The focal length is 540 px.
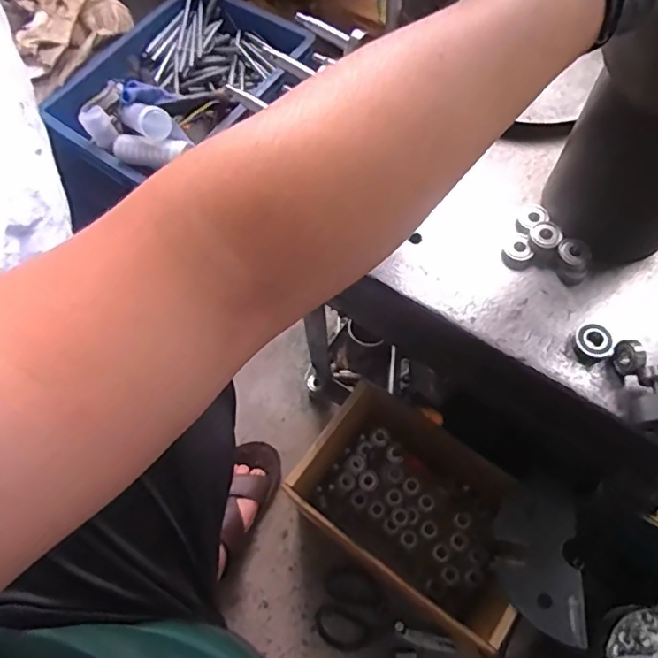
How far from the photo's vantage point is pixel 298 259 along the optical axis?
9.13 inches

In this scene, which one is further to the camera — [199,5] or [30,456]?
[199,5]

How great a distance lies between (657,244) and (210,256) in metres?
0.482

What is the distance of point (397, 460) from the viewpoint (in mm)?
875

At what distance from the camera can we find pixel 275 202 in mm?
212

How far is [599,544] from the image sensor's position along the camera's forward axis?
81.5cm

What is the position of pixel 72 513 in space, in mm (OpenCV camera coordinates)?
(-101, 72, 211)

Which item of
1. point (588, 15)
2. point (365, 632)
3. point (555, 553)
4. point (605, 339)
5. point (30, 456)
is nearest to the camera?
point (30, 456)

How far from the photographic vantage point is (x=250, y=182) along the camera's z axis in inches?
8.19

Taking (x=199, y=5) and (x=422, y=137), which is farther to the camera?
(x=199, y=5)

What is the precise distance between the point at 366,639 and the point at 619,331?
588 mm

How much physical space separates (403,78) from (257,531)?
0.788 meters

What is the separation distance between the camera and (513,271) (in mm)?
540

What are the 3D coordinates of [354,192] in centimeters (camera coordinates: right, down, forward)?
(1.1, -5.7, 22.6)

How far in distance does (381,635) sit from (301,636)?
0.396 ft

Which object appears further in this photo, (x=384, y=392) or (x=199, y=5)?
(x=199, y=5)

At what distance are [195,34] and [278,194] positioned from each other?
0.972 m

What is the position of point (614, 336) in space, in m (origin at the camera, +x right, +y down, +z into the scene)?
(0.267, 0.007, 0.503)

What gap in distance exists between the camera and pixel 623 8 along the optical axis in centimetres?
28.5

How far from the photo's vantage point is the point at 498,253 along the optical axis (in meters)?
0.550

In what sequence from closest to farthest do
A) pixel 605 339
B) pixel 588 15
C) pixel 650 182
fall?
1. pixel 588 15
2. pixel 650 182
3. pixel 605 339

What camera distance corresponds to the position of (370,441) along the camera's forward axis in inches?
34.69

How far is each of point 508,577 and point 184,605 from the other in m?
0.380
